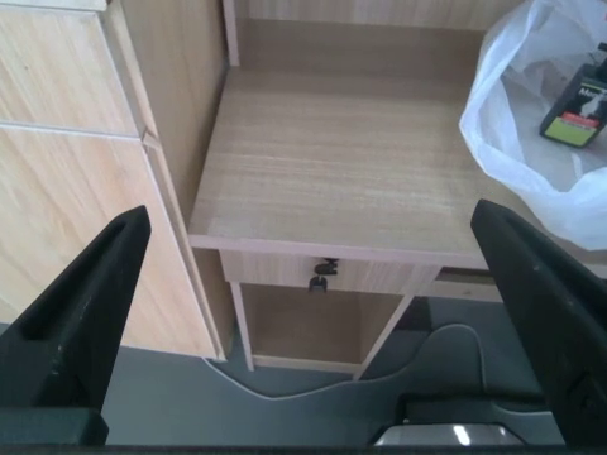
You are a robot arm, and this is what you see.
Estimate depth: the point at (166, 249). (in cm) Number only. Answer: 59.4
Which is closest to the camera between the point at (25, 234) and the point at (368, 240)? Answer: point at (368, 240)
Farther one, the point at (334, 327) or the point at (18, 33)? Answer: point at (334, 327)
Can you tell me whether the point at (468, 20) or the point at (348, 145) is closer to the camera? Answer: point at (348, 145)
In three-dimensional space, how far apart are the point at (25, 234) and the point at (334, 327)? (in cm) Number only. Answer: 70.7
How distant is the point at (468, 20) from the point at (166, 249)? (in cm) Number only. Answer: 63.7
